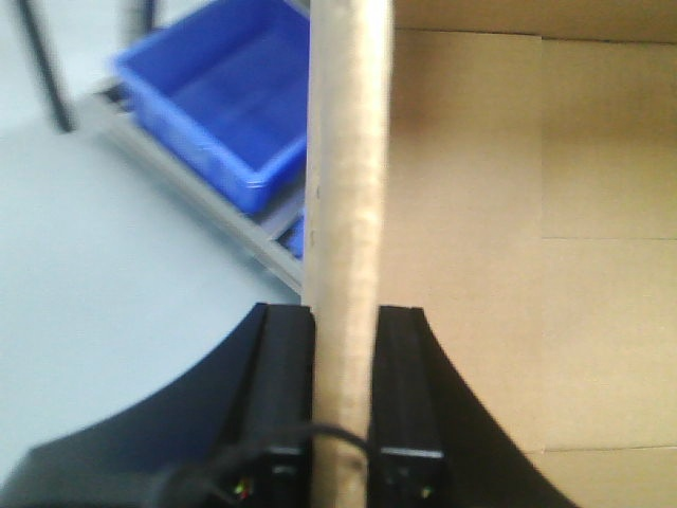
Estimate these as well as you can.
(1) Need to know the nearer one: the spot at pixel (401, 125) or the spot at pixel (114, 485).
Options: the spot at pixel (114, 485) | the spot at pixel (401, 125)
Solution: the spot at pixel (114, 485)
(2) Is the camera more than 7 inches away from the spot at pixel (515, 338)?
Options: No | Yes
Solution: Yes
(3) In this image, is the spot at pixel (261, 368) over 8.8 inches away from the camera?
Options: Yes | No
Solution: No
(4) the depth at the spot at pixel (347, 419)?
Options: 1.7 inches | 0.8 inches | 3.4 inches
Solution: 3.4 inches
